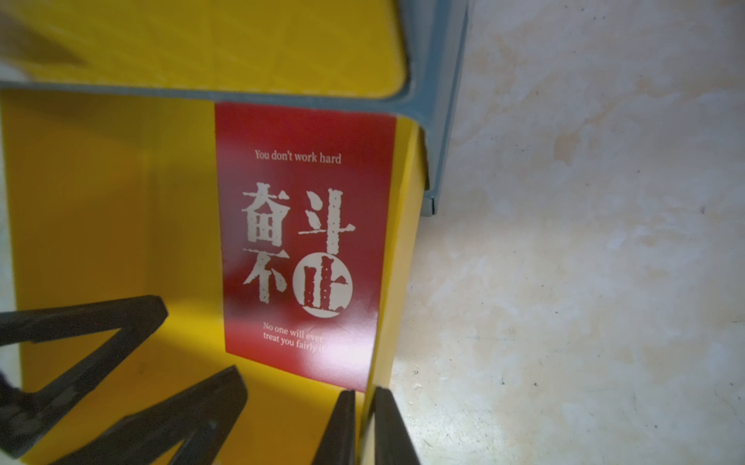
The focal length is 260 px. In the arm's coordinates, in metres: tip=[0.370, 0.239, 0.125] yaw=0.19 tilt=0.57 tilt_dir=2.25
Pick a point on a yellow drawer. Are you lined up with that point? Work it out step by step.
Yellow drawer: pixel (148, 171)
Where the gripper would land: (369, 394)
Error right in the image ≈ -0.157 m
Error up in the image ≈ 0.096 m
Image right, in the arm's axes = (cos(yaw), sin(yaw)) = (cos(0.19), sin(0.19)) = (0.982, 0.189)
Image up, in the arm's axes = (-sin(yaw), cos(yaw)) = (-0.189, 0.982)
Move = error right × image right + error up × image up = -0.157 × (0.982, 0.189) + 0.096 × (-0.189, 0.982) = (-0.172, 0.065) m
Target = tip + move = (0.370, 0.239) + (-0.172, 0.065) = (0.198, 0.304) m
Distance to move = √((-0.172)² + 0.065²) = 0.184 m
Lined up (within 0.02 m)? 0.184 ≥ 0.02, so no
